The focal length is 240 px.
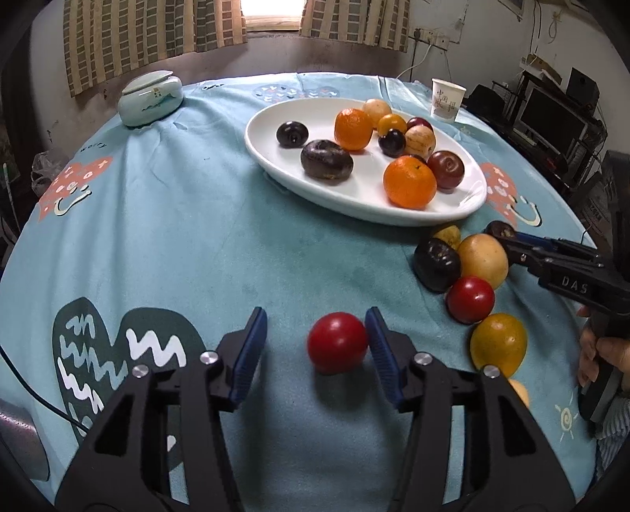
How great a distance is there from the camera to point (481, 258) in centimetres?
14.2

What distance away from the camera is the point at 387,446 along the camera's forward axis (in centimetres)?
9.0

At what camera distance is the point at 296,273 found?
0.506ft

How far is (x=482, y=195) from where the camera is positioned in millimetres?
176

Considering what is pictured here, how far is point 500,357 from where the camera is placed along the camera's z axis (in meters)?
0.097

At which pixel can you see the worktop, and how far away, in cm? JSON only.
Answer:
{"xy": [177, 244], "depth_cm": 15.9}

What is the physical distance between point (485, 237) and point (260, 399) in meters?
0.183

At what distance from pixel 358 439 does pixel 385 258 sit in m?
0.118

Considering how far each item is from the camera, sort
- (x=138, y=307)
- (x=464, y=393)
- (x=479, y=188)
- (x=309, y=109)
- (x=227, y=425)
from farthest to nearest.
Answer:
1. (x=309, y=109)
2. (x=479, y=188)
3. (x=138, y=307)
4. (x=227, y=425)
5. (x=464, y=393)

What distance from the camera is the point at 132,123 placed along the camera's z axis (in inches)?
11.97

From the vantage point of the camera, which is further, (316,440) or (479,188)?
(479,188)

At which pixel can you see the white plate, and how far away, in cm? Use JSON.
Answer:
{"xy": [315, 189], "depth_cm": 14.9}

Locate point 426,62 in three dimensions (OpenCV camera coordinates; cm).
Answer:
(55.8, -93.8, 84.2)

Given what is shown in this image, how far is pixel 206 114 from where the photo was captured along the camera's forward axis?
1.035 ft

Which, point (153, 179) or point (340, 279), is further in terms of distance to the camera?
point (153, 179)

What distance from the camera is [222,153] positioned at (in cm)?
23.9

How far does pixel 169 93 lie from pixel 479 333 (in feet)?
1.720

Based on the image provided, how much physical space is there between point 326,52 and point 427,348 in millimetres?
1141

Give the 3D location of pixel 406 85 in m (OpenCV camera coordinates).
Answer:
(0.250, -0.446, 0.513)
